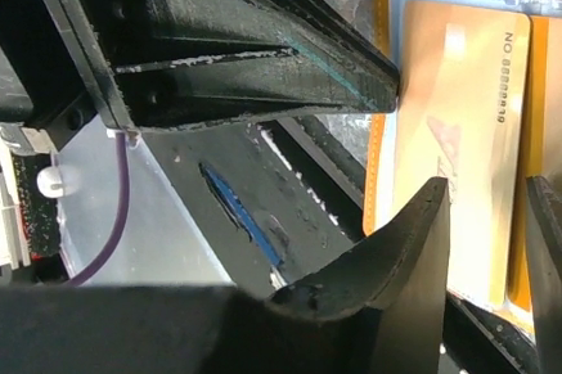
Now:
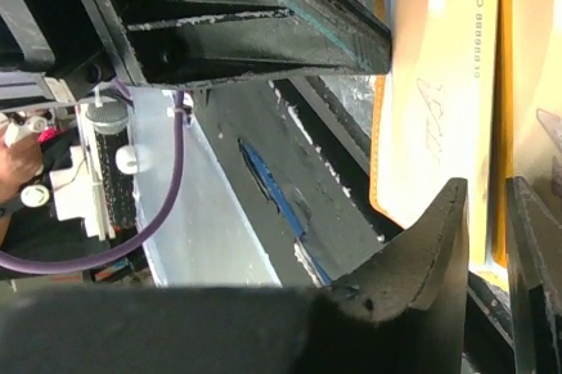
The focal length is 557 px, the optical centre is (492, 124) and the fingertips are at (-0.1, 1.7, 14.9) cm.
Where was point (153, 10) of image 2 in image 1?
[144, 51]
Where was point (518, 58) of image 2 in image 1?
[549, 106]
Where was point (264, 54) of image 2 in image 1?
[261, 93]
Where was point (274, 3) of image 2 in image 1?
[276, 42]
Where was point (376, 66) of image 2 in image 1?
[382, 105]
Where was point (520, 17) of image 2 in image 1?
[553, 67]
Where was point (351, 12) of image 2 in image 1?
[358, 50]
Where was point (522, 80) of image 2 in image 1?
[552, 127]
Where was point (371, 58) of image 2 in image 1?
[377, 97]
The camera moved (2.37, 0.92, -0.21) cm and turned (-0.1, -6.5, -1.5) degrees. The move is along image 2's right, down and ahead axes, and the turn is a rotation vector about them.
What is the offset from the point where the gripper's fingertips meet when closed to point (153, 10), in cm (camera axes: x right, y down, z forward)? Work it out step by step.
Match in image 1: (144, 51)
Lens distortion: small
Corrected for the turn = (144, 51) rotated by (0.1, 6.5, 1.5) degrees = (228, 47)
Shift in x = 228 - 153 = 75 px
Pixels from centre = 228 - 492 = -264 px
Depth = (focal length × move right - pixels from centre × move ahead) / shift = (557 × 2.37 - (-264) × (-0.21)) / 75 = (1320.09 - 55.44) / 75 = 1264.65 / 75 = 16.9 cm
Right of the camera = (x - centre x) × depth / focal length = (153 - 492) × 16.9 / 557 = -10.3 cm
Down from the camera = (y - centre y) × depth / focal length = (10 - 124) × 16.9 / 557 = -3.5 cm
Offset = (right, down, depth) - fingertips = (-10.3, -3.5, 16.9) - (-0.1, 1.7, 14.9) = (-10.2, -5.2, 2.0) cm
Between the fingers? no
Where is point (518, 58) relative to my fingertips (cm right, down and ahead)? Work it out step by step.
Match in image 1: (549, 106)
Lens distortion: small
Corrected for the turn = (549, 106) rotated by (0.1, 6.5, 1.5) degrees = (614, 107)
Shift in x = 614 - 518 = 96 px
Pixels from centre = 614 - 492 = 122 px
Depth = (focal length × move right - pixels from centre × move ahead) / shift = (557 × 2.37 - 122 × (-0.21)) / 96 = (1320.09 - (-25.62)) / 96 = 1345.71 / 96 = 14.0 cm
Right of the camera = (x - centre x) × depth / focal length = (518 - 492) × 14.0 / 557 = 0.7 cm
Down from the camera = (y - centre y) × depth / focal length = (58 - 124) × 14.0 / 557 = -1.7 cm
Offset = (right, down, depth) - fingertips = (0.7, -1.7, 14.0) - (-0.1, 1.7, 14.9) = (0.8, -3.4, -0.9) cm
Between the fingers? no
